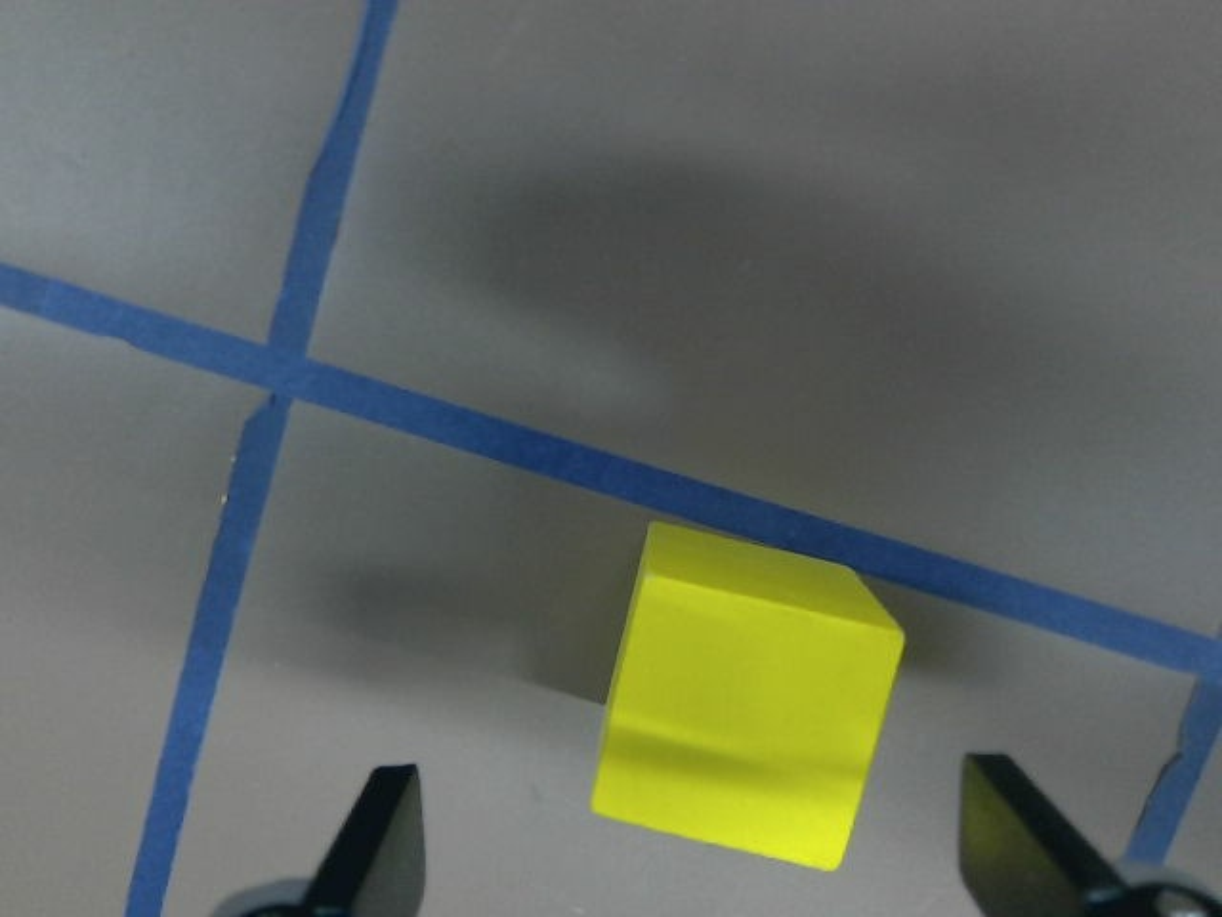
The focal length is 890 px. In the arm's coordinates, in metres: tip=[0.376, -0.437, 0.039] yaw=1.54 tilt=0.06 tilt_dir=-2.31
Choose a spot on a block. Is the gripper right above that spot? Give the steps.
Block: at (743, 698)
Spot straight below the gripper: (684, 779)
Offset right in the image ≈ 0.010 m
Offset up in the image ≈ 0.017 m
Image right, in the arm's axes = (cos(yaw), sin(yaw)) = (cos(1.54), sin(1.54)) = (0.031, 1.000)
Image up, in the arm's axes = (-sin(yaw), cos(yaw)) = (-1.000, 0.031)
Move = offset right × image right + offset up × image up = 0.010 × (0.031, 1.000) + 0.017 × (-1.000, 0.031) = (-0.017, 0.011) m
New position = tip + move = (0.376, -0.437) + (-0.017, 0.011) = (0.359, -0.426) m
Length of the move = √((-0.017)² + 0.011²) = 0.02025 m
Lined up (within 0.02 m)? 0.02025 ≥ 0.02, so no
